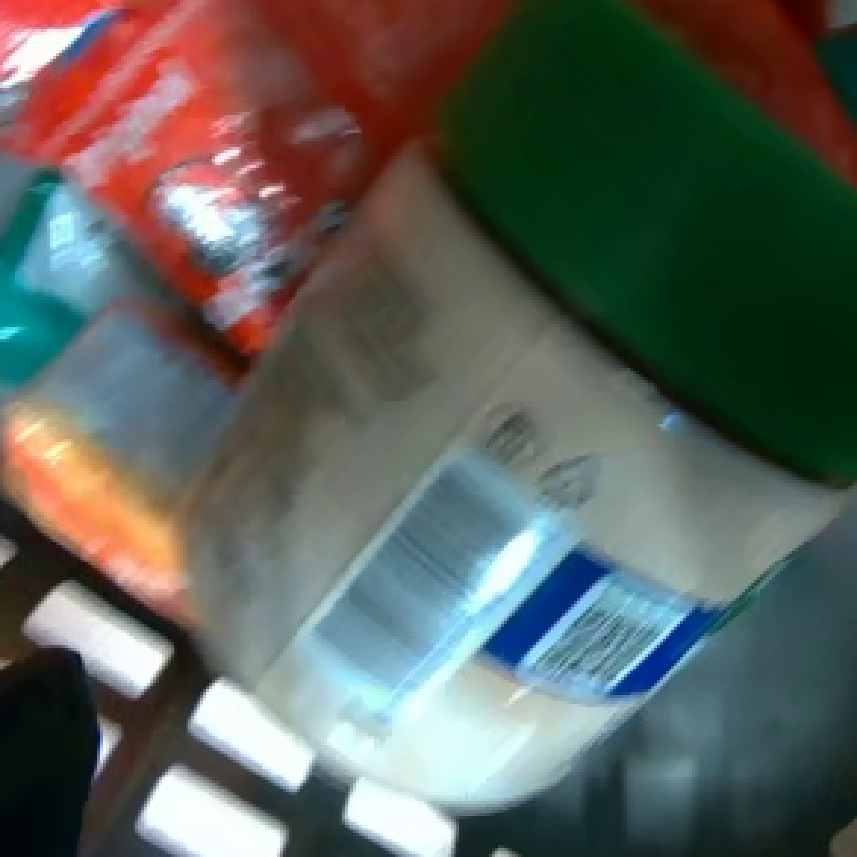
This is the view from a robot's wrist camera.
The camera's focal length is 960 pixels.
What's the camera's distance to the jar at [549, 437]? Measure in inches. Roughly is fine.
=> 3 inches
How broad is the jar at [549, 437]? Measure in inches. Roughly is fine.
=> 3 inches
